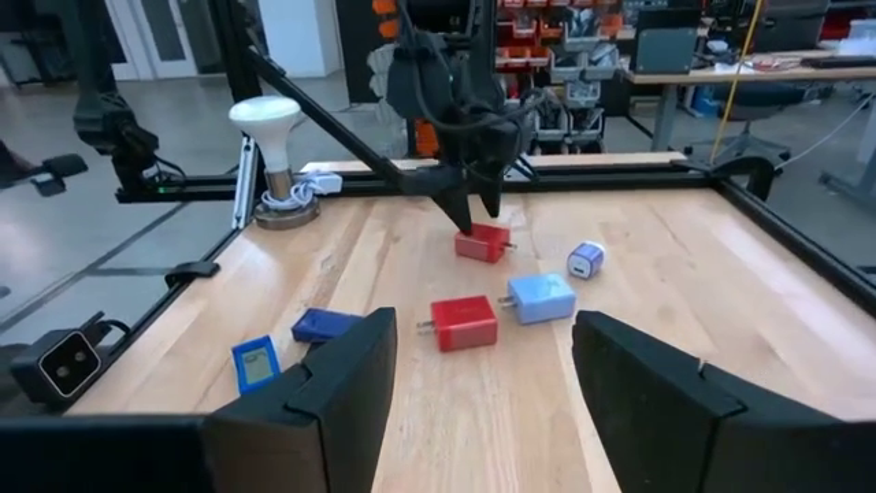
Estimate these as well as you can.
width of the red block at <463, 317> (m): 0.06
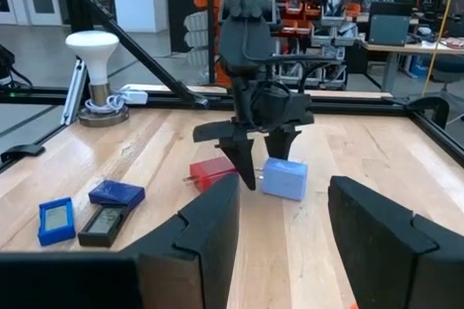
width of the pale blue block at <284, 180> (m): 0.06
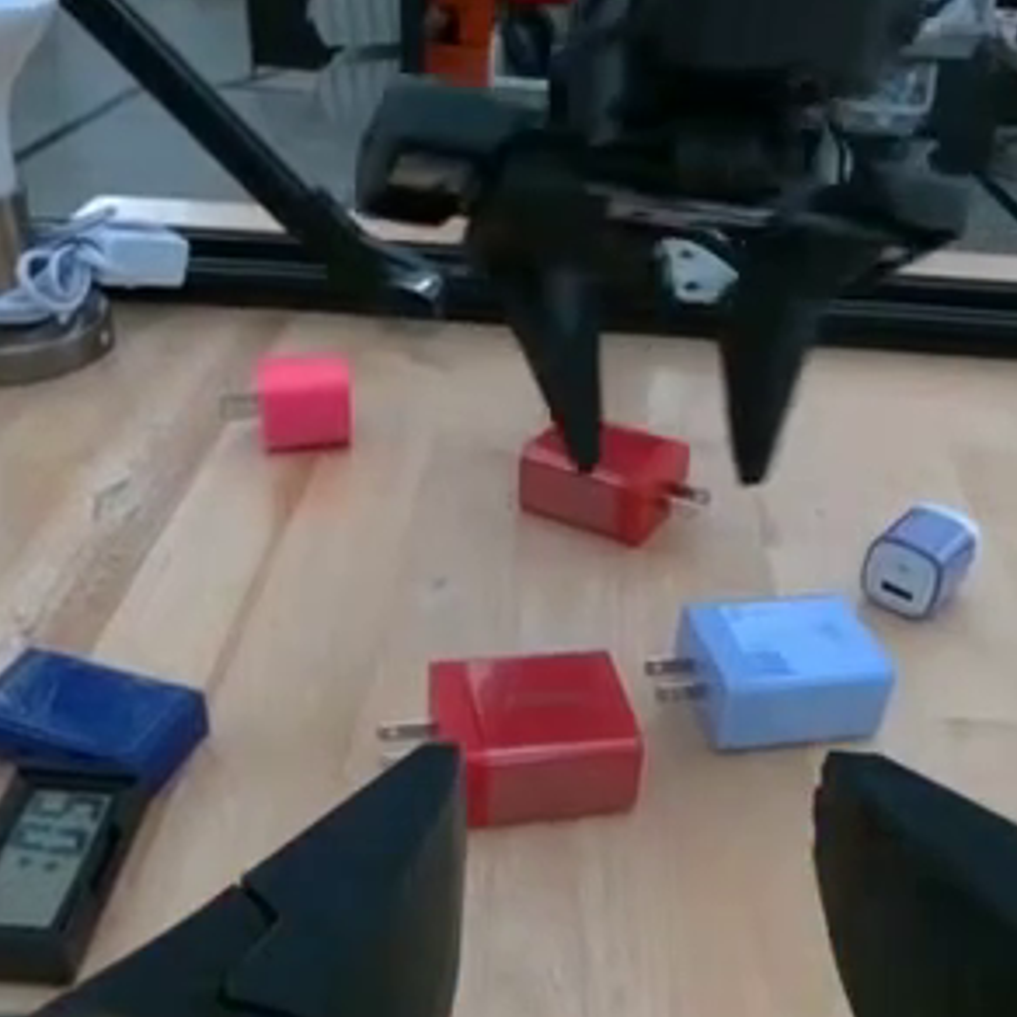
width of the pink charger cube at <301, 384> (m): 0.04
